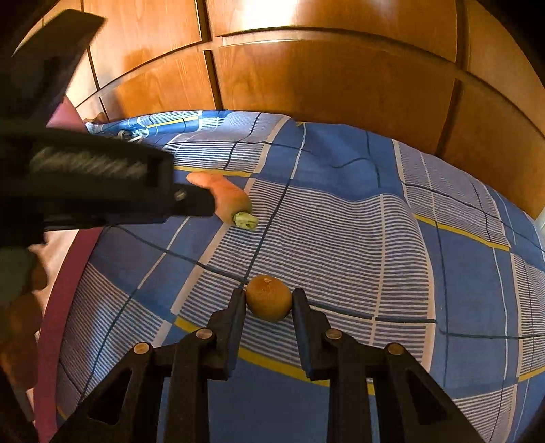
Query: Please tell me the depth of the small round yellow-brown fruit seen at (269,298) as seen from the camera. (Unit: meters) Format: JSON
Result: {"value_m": 0.108}
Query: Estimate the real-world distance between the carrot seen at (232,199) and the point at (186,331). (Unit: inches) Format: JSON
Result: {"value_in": 4.0}
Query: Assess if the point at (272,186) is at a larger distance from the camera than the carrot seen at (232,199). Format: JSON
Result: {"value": true}
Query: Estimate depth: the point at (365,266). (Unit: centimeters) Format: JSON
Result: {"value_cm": 13.9}
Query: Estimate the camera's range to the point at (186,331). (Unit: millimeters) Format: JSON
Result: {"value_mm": 123}
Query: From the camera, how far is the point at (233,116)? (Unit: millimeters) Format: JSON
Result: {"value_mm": 297}
